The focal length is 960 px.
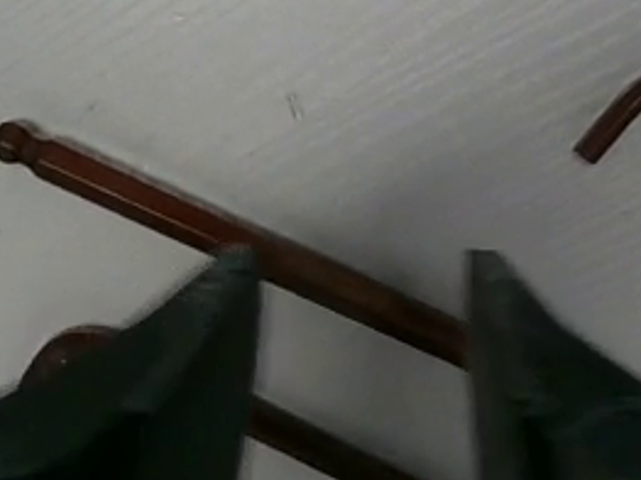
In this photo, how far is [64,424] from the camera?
83 mm

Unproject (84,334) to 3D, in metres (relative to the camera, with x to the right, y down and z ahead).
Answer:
(-0.058, 0.023, 0.246)

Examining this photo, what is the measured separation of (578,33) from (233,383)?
0.136 meters

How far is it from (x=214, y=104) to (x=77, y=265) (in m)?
0.053

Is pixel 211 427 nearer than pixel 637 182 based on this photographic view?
Yes

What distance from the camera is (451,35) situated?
224 millimetres

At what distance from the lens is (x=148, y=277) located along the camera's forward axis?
0.800 feet

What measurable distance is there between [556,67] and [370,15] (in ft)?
0.152

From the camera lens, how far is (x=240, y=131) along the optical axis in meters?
0.233

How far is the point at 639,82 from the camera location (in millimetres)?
224

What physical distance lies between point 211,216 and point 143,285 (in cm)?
2.7

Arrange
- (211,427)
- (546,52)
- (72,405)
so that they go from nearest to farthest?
1. (72,405)
2. (211,427)
3. (546,52)

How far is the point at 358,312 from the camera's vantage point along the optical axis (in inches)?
9.39

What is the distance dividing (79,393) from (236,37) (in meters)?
0.149

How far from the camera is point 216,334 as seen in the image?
11.4cm

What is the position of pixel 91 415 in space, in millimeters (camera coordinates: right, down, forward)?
(-19, 15, 85)

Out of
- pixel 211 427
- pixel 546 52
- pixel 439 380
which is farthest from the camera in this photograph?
pixel 439 380

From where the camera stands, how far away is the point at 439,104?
229 millimetres

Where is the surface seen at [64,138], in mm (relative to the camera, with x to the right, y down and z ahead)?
(-61, -25, 235)

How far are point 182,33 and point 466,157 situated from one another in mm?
74

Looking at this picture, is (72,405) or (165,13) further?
(165,13)

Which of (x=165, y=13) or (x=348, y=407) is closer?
(x=165, y=13)

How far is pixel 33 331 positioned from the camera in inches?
9.81
